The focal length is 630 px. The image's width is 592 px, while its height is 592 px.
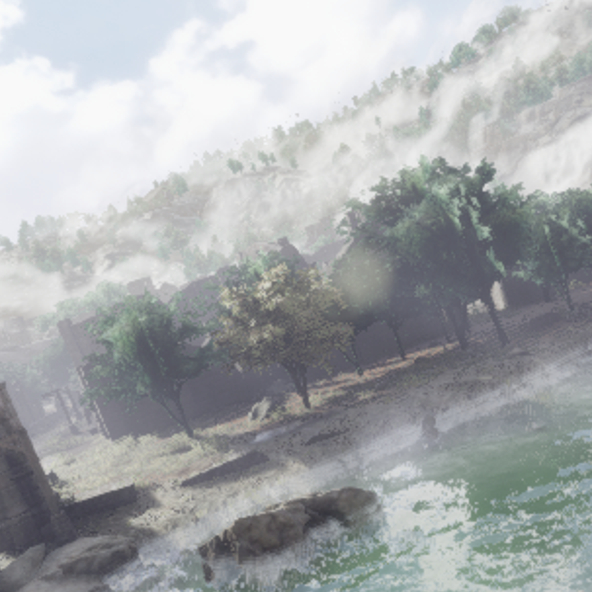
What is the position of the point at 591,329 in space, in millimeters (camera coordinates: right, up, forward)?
(18457, -2150, 36817)

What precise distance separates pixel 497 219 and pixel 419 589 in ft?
87.3

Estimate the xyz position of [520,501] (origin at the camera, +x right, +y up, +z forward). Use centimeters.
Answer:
(765, -701, 1986)

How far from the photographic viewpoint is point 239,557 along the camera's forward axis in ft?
63.3

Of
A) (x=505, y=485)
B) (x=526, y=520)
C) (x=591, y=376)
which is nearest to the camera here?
(x=526, y=520)

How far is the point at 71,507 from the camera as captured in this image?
90.1 feet

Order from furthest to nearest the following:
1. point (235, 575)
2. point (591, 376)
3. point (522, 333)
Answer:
point (522, 333) > point (591, 376) > point (235, 575)

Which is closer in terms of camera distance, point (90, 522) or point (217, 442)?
point (90, 522)

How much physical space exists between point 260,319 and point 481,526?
59.6ft

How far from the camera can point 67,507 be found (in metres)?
27.4

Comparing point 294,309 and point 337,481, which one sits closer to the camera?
point 337,481

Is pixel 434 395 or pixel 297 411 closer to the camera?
pixel 434 395

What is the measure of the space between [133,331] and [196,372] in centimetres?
402

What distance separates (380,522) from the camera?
20520 mm

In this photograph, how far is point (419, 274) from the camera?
132ft

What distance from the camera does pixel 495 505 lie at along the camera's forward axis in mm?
20253

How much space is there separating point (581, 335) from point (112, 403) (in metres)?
31.3

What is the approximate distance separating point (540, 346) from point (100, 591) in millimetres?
27592

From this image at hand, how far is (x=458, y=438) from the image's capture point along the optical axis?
88.8ft

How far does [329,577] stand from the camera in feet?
62.2

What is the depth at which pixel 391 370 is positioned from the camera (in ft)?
136

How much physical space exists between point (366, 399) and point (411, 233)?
10634 millimetres

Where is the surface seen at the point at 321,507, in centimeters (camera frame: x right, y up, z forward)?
(91, -703, 2013)
